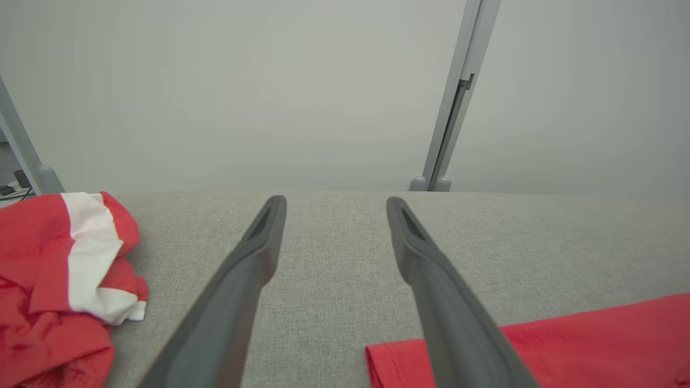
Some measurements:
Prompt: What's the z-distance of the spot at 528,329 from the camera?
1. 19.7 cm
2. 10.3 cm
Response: 1

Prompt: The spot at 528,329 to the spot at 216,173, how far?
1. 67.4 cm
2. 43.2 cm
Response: 1

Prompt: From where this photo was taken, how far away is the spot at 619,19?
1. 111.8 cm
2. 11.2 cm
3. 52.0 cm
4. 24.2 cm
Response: 3

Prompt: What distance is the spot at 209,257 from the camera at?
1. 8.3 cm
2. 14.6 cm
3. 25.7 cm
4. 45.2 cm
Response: 3

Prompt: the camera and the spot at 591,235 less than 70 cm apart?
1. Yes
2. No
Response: 1

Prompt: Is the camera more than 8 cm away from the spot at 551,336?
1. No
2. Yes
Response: 2

